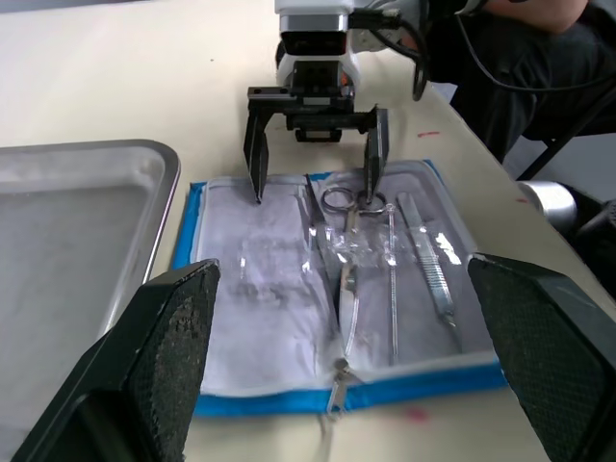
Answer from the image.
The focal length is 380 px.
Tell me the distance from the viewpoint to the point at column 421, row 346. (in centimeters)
18.5 centimeters
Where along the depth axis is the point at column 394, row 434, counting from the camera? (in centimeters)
16.2 centimeters
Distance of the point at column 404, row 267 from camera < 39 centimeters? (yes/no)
Yes
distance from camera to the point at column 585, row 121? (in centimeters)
86.2 centimeters
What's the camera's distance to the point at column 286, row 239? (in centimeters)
23.3 centimeters
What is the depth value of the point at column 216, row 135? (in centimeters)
34.9 centimeters
